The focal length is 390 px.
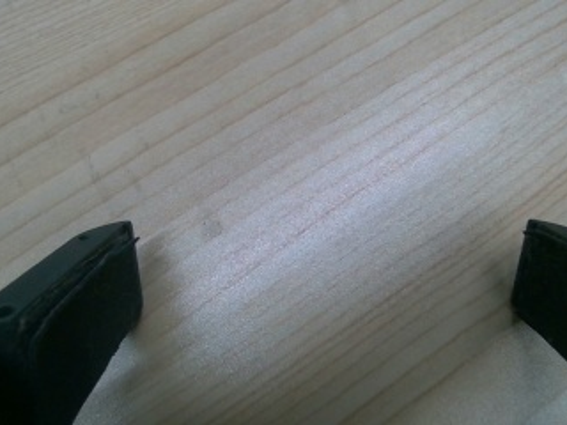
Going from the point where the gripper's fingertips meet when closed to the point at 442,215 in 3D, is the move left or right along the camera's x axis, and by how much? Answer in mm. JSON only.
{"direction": "right", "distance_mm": 33}

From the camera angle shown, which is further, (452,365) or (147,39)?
(147,39)

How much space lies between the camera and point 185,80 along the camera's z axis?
4.61 inches

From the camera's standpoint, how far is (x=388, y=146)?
0.110m

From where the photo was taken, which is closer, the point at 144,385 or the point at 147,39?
the point at 144,385

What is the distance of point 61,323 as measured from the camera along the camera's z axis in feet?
0.199

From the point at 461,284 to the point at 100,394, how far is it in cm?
9.5

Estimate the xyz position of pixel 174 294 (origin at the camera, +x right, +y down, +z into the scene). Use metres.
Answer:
(-0.028, 0.021, 0.100)

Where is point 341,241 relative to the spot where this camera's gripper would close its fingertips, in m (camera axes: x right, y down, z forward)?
(0.005, 0.000, -0.010)

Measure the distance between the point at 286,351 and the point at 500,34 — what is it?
11.5 centimetres

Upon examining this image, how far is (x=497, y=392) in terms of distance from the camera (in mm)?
91

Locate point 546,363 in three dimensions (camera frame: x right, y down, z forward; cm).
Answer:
(6.4, 3.7, 9.2)

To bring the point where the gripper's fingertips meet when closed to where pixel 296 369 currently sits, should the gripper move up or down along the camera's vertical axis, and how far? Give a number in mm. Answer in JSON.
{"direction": "down", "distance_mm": 31}

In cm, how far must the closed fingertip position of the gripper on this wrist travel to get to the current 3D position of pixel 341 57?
5.6

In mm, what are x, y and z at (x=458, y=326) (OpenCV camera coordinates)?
(44, 29, 96)

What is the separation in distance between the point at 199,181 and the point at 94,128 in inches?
1.43

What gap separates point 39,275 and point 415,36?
4.69 inches

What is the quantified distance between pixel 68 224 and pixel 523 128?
0.132 m

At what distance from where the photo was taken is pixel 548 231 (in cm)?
7.6

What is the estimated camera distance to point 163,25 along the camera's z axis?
12.3 centimetres

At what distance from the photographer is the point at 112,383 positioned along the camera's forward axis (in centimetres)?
9.5

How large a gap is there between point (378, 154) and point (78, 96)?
0.299ft

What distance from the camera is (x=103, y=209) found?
107 millimetres

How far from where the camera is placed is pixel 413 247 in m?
0.102
